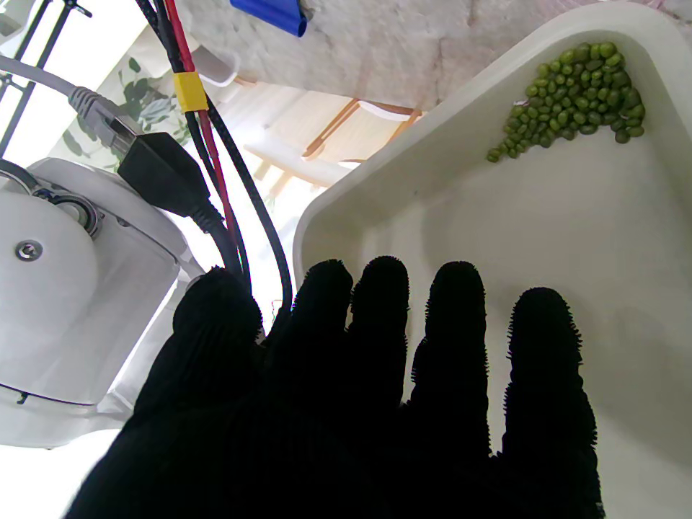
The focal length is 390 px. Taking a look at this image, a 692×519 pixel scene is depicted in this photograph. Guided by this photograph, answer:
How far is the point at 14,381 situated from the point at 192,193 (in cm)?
9.0

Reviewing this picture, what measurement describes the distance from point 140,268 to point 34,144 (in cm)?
116.4

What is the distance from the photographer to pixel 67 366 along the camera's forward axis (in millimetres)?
143

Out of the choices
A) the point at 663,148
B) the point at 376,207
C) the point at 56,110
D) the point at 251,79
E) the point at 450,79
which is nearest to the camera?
the point at 663,148

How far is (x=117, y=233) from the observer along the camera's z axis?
0.508 feet

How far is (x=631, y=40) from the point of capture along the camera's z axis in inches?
5.34

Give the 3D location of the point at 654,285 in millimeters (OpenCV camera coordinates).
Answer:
(120, 10, 150)

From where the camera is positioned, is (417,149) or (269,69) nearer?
(417,149)

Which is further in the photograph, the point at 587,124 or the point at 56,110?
the point at 56,110

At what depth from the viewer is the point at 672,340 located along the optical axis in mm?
144

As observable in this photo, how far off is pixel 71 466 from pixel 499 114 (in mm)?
712

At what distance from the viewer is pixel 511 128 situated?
0.608 feet

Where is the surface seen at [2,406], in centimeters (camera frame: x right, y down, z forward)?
(-11.4, 4.9, 13.0)

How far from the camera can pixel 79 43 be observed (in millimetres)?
999

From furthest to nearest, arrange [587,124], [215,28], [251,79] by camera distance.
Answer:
1. [251,79]
2. [215,28]
3. [587,124]

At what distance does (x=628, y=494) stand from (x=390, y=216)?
180 millimetres

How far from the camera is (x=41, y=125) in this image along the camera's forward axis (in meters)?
1.030

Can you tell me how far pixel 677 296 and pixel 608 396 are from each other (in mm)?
47

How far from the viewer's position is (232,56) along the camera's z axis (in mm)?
862

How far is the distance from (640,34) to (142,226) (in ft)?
0.645

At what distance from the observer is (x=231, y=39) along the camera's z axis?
0.763m

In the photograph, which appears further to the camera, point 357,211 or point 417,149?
point 357,211

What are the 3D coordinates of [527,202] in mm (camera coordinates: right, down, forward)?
(88, -28, 189)
